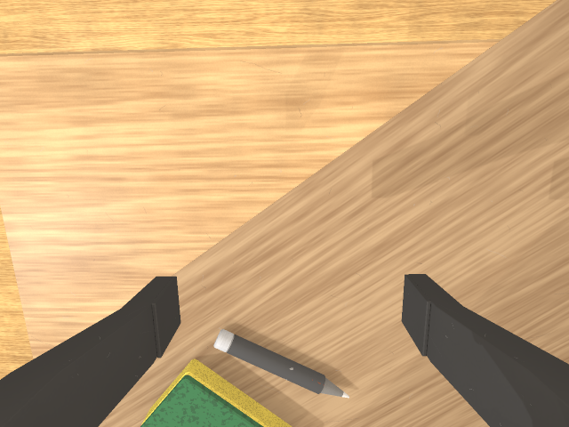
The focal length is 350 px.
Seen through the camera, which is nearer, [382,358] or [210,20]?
[382,358]

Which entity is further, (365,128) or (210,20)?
(210,20)

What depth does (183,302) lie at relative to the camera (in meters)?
0.25

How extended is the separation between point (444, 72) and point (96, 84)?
21.7cm

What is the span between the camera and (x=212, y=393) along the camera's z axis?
9.64 inches

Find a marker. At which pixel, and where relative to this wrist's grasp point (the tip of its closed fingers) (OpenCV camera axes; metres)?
(276, 364), offset (-0.009, 0.072, 0.102)

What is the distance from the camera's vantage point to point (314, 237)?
236 mm

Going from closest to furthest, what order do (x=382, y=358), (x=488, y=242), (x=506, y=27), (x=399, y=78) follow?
1. (x=399, y=78)
2. (x=488, y=242)
3. (x=382, y=358)
4. (x=506, y=27)

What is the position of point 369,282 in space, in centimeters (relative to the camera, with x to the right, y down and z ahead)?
(6.0, 4.8, 24.2)

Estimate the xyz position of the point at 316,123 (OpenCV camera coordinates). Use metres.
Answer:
(0.020, -0.057, 0.219)

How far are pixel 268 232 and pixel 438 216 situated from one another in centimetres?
11.4

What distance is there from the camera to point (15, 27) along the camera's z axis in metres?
0.82

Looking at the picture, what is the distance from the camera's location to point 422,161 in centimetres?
22.1

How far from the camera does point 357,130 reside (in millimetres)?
219

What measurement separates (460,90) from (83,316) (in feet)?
1.00

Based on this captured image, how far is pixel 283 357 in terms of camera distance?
253 mm

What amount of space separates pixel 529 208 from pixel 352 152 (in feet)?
0.40

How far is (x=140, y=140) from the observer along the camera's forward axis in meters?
0.23
